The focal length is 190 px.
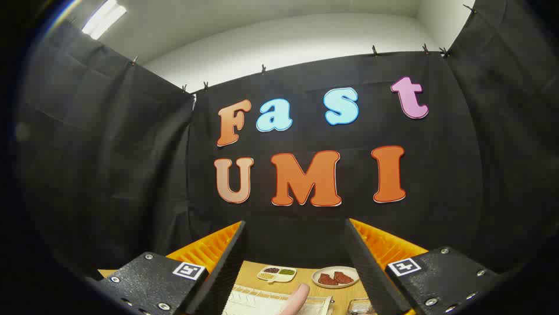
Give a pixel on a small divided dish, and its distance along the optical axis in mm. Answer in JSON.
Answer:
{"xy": [276, 274], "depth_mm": 672}

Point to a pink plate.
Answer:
(290, 307)

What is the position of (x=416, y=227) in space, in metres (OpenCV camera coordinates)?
(0.589, 0.374, 0.633)

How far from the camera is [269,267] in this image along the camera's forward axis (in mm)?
751

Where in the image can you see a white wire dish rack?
(259, 312)

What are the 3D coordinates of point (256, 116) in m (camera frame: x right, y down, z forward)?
(-0.132, -0.261, 1.045)

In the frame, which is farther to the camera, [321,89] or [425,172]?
[321,89]

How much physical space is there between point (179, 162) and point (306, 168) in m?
0.809

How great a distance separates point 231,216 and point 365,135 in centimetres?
83.5

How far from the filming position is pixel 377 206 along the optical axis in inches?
28.60

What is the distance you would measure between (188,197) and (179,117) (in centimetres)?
61.5

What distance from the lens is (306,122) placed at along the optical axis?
0.924 meters

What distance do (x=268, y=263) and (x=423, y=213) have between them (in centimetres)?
79.0

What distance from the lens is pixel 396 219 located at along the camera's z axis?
0.680 m

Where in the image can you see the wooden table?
(330, 307)

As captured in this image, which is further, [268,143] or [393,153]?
[268,143]

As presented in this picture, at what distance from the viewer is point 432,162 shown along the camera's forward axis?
25.96 inches

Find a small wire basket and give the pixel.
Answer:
[360, 312]

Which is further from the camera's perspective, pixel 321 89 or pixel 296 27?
pixel 296 27

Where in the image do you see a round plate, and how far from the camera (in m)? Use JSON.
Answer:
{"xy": [335, 277], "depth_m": 0.593}

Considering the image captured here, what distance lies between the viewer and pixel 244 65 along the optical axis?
5.177ft

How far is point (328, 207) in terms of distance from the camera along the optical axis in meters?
0.806

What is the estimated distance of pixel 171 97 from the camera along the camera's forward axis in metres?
1.131
